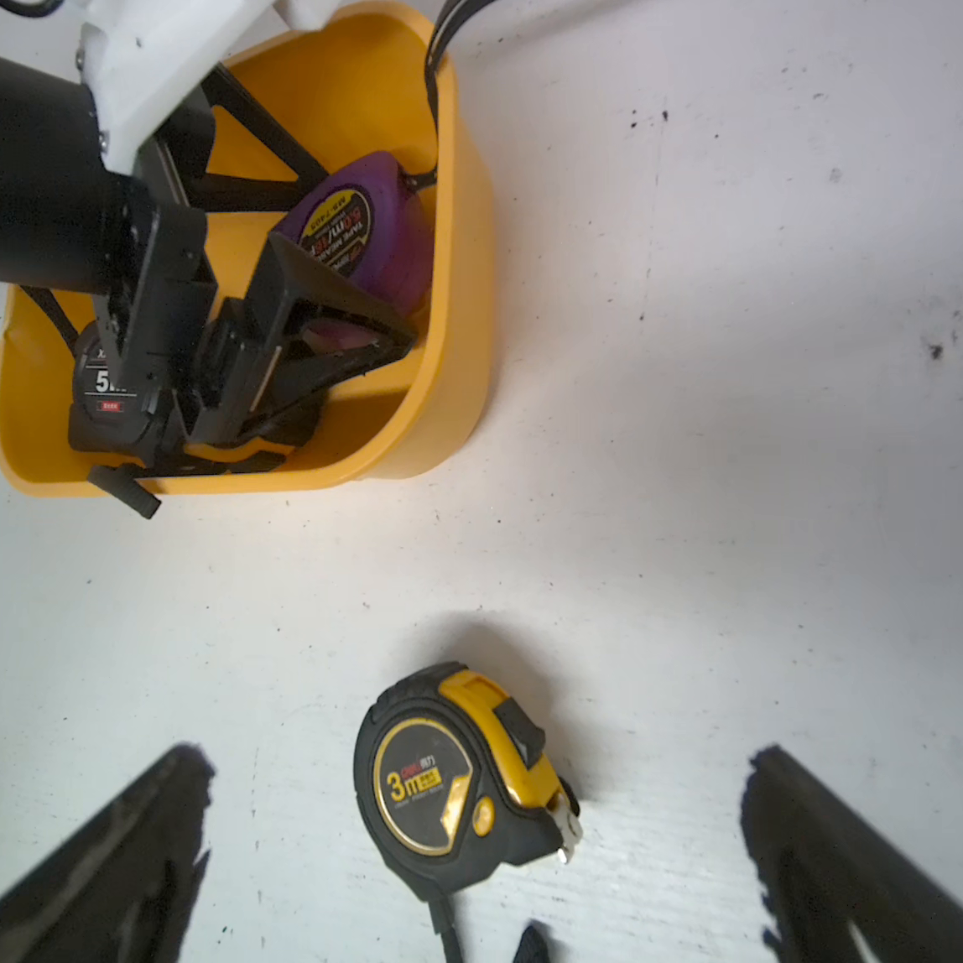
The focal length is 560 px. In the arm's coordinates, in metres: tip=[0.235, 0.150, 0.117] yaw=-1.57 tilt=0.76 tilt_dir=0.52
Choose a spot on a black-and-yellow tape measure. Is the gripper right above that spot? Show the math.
Black-and-yellow tape measure: at (455, 786)
Where the gripper would land: (603, 671)
Gap right in the picture ~ -0.040 m
Gap up in the picture ~ -0.030 m
Picture right, in the arm's axes = (cos(yaw), sin(yaw)) = (cos(-1.57), sin(-1.57)) = (0.001, -1.000)
Picture up, in the arm's axes = (-sin(yaw), cos(yaw)) = (1.000, 0.001)
Move = gap right * picture right + gap up * picture up = -0.040 * (0.001, -1.000) + (-0.030) * (1.000, 0.001) = (-0.030, 0.040) m
Goal = tip + move = (0.235, 0.150) + (-0.030, 0.040) = (0.205, 0.190) m
Length of the move = sqrt((-0.030)**2 + 0.040**2) = 0.050 m
Lined up (within 0.02 m)? 0.050 >= 0.02, so no
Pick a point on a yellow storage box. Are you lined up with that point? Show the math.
Yellow storage box: at (462, 304)
Where the gripper would land: (603, 671)
Gap right in the picture ~ -0.031 m
Gap up in the picture ~ 0.110 m
Picture right, in the arm's axes = (cos(yaw), sin(yaw)) = (cos(-1.57), sin(-1.57)) = (0.001, -1.000)
Picture up, in the arm's axes = (-sin(yaw), cos(yaw)) = (1.000, 0.001)
Move = gap right * picture right + gap up * picture up = -0.031 * (0.001, -1.000) + 0.110 * (1.000, 0.001) = (0.110, 0.031) m
Goal = tip + move = (0.235, 0.150) + (0.110, 0.031) = (0.345, 0.181) m
Length of the move = sqrt(0.110**2 + 0.031**2) = 0.114 m
Lined up (within 0.02 m)? 0.114 >= 0.02, so no
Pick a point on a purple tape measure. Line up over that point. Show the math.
Purple tape measure: at (392, 216)
Where the gripper would land: (603, 671)
Gap right in the picture ~ -0.068 m
Gap up in the picture ~ 0.157 m
Picture right, in the arm's axes = (cos(yaw), sin(yaw)) = (cos(-1.57), sin(-1.57)) = (0.001, -1.000)
Picture up, in the arm's axes = (-sin(yaw), cos(yaw)) = (1.000, 0.001)
Move = gap right * picture right + gap up * picture up = -0.068 * (0.001, -1.000) + 0.157 * (1.000, 0.001) = (0.157, 0.068) m
Goal = tip + move = (0.235, 0.150) + (0.157, 0.068) = (0.392, 0.218) m
Length of the move = sqrt(0.157**2 + 0.068**2) = 0.171 m
Lined up before the move (within 0.02 m)? 0.171 >= 0.02, so no
